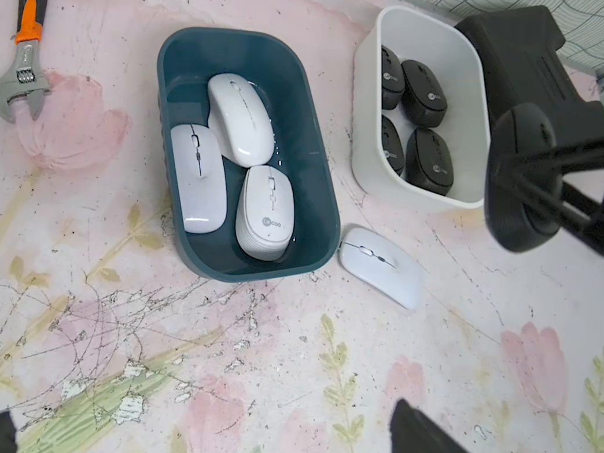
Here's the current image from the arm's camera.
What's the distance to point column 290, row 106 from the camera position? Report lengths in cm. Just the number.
44.6

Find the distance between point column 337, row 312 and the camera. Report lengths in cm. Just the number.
45.4

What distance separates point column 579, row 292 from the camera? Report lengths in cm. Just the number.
66.3

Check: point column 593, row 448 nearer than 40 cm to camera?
no

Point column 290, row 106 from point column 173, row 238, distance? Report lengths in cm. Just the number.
19.3

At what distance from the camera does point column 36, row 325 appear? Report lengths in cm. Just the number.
29.5

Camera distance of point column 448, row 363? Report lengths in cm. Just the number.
51.2

